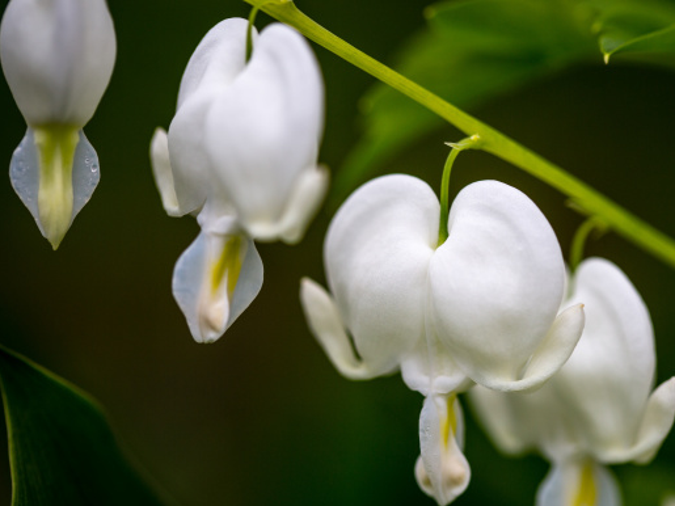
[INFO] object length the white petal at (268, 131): 2 cm
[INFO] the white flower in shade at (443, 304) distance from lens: 12 cm
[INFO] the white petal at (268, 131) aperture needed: 1 cm
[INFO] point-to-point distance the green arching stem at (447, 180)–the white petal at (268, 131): 2 cm
